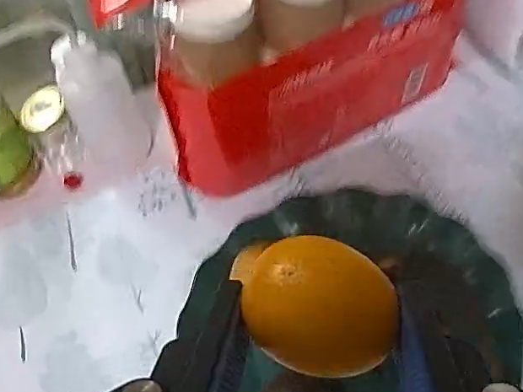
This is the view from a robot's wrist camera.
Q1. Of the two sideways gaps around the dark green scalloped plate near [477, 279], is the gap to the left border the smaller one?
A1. No

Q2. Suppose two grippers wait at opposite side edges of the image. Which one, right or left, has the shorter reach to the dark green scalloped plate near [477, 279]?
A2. Right

